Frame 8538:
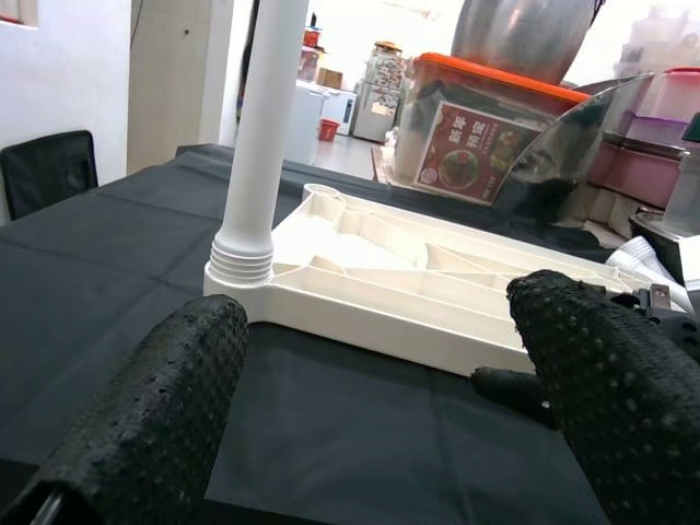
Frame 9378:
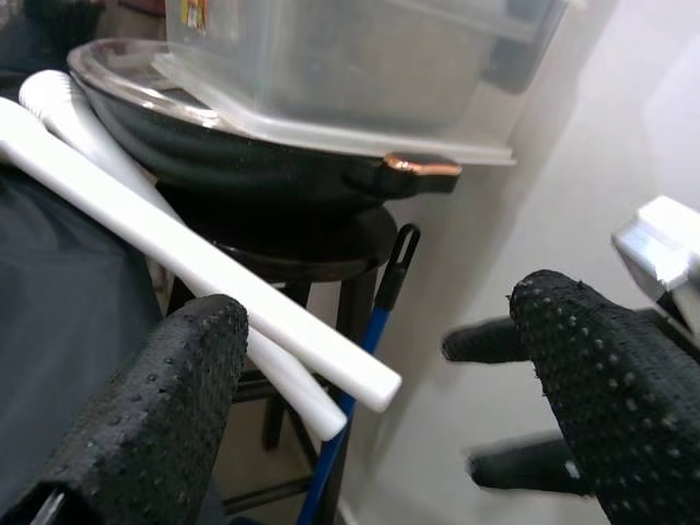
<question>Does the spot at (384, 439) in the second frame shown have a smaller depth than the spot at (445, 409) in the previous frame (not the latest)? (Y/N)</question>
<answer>N</answer>
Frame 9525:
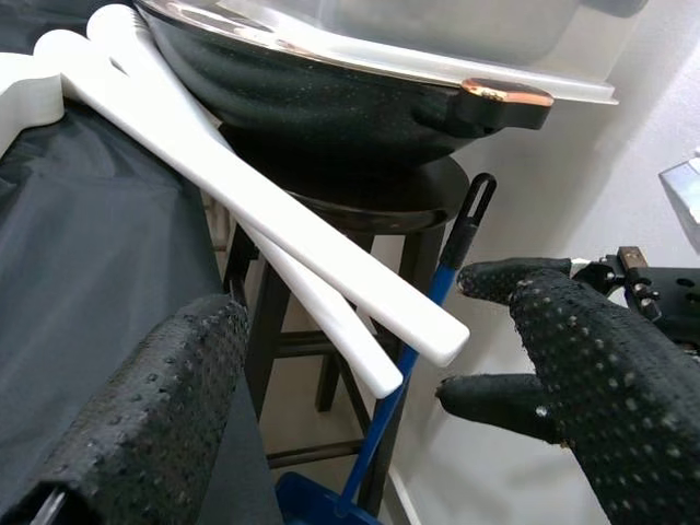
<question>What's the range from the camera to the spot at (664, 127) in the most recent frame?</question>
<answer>~0.421 meters</answer>
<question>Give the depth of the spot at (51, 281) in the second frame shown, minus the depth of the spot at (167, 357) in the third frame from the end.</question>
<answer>0.210 meters</answer>
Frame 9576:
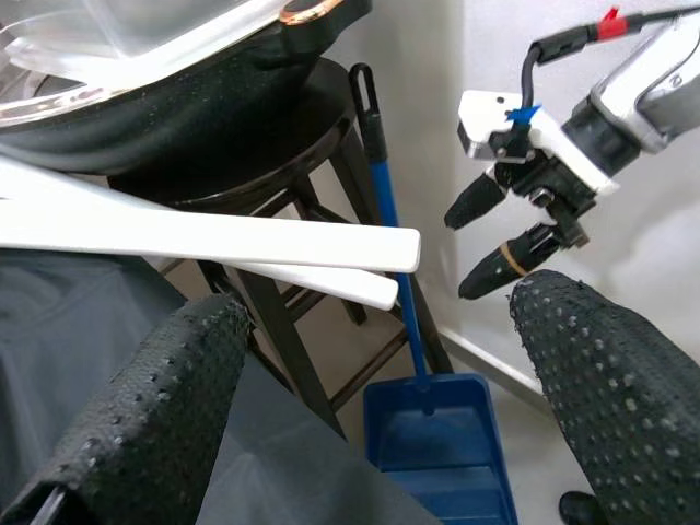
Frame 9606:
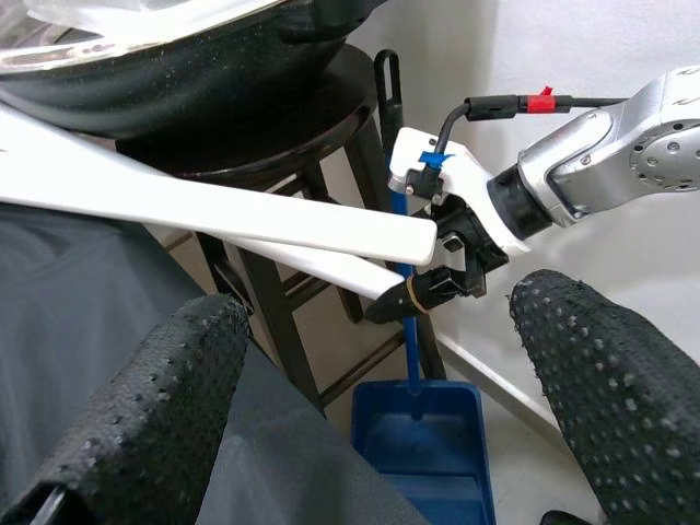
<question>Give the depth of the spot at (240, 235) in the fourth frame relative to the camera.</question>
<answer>~0.307 meters</answer>
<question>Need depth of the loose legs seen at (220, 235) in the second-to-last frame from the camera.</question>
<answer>~0.311 meters</answer>
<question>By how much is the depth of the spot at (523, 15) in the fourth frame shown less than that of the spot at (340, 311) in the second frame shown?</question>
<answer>0.138 meters</answer>
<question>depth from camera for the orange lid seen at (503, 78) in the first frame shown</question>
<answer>~0.932 meters</answer>
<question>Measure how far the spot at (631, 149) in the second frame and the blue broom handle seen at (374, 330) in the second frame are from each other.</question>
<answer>~0.326 meters</answer>
